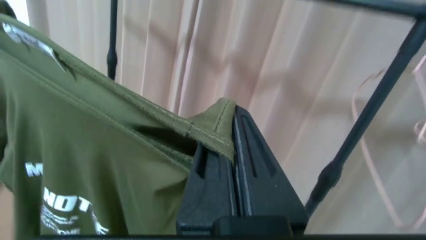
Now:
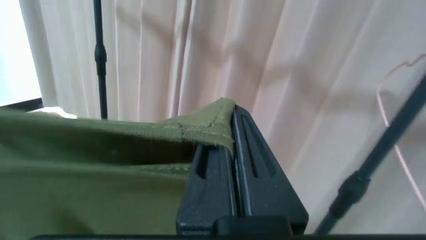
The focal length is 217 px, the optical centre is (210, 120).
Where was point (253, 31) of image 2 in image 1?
[249, 44]
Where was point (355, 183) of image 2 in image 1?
[331, 171]
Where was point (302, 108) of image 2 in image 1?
[291, 113]
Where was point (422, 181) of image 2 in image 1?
[392, 178]
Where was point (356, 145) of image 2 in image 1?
[337, 146]
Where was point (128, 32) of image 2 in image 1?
[135, 40]
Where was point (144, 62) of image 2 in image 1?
[148, 68]
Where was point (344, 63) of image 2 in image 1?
[326, 74]
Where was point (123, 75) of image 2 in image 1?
[127, 80]
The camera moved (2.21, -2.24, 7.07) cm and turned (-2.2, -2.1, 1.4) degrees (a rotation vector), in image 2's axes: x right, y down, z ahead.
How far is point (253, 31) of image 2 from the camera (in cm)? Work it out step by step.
Match in image 1: (249, 44)
Lens distortion: small
With the camera's turn undone = (249, 44) rotated by (2.2, 2.1, -1.4) degrees = (256, 33)
Parallax in x = 256 - 253 = 3 px, too small to triangulate
Depth ≈ 56.6 cm
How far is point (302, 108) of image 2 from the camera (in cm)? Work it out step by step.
Match in image 1: (291, 113)
Lens distortion: small
With the camera's turn undone = (291, 113) rotated by (2.2, 2.1, -1.4) degrees = (300, 102)
Parallax in y = 102 - 108 = -6 px, too small to triangulate
Depth ≈ 60.6 cm
